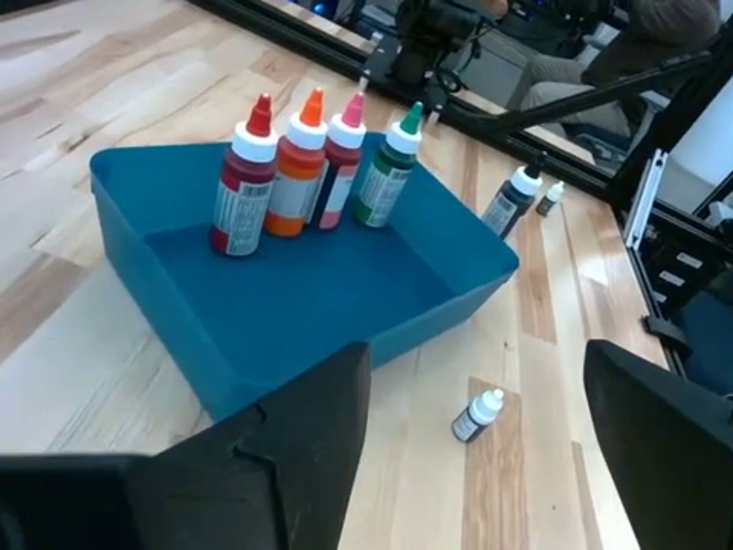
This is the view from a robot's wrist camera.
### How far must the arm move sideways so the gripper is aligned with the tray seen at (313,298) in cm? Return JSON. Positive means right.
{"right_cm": -10.4}

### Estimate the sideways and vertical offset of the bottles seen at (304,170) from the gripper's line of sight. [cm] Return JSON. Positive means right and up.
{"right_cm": -10.8, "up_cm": 0.7}

